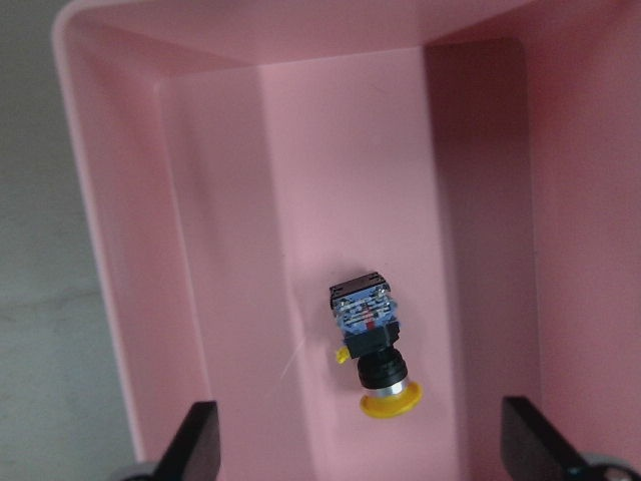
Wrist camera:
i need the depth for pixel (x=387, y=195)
The scene depth at pixel (x=387, y=195) is 28.5 centimetres.
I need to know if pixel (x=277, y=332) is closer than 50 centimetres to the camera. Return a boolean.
True
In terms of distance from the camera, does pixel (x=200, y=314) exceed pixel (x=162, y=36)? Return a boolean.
True
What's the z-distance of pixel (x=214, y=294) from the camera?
From where the picture was taken, pixel (x=214, y=294) is about 28.4 centimetres away.
